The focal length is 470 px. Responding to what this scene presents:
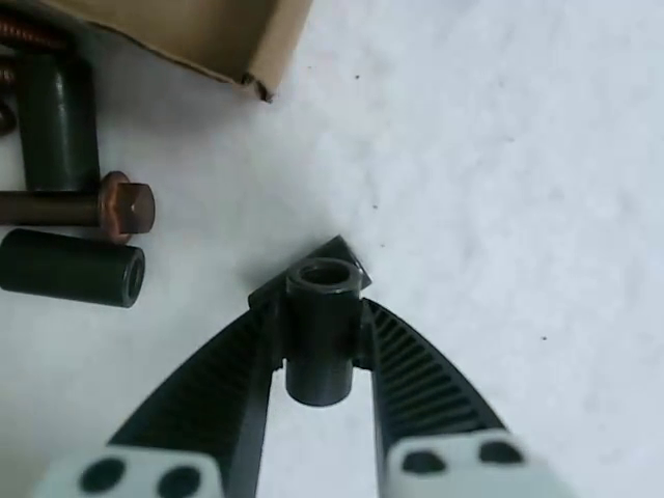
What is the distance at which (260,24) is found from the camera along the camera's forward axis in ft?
0.437

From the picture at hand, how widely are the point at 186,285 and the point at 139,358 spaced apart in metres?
0.028

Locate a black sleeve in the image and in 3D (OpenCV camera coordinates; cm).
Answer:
(322,326), at (-0.5, 2.0, 12.0)

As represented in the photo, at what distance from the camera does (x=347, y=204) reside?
0.146 m

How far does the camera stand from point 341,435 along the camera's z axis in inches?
6.33

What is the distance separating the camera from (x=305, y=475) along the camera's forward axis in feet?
0.534

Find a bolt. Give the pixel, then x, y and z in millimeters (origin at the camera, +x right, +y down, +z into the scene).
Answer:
(77, 206), at (-72, -12, 128)

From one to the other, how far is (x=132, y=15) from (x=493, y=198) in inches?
4.67

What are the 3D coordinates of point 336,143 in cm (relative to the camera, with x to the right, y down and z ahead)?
(-0.1, -3.2, 14.2)

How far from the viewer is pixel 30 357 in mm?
147

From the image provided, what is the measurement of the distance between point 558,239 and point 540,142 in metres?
0.032

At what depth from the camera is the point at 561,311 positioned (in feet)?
0.519

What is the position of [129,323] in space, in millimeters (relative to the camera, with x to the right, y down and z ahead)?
(-66, 23, 147)

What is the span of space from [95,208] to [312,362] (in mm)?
73

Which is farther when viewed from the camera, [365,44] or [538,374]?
[538,374]

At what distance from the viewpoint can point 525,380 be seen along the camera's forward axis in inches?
6.38

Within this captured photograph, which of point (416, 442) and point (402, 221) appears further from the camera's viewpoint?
point (402, 221)

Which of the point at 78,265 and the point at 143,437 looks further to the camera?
the point at 78,265

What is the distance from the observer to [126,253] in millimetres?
133
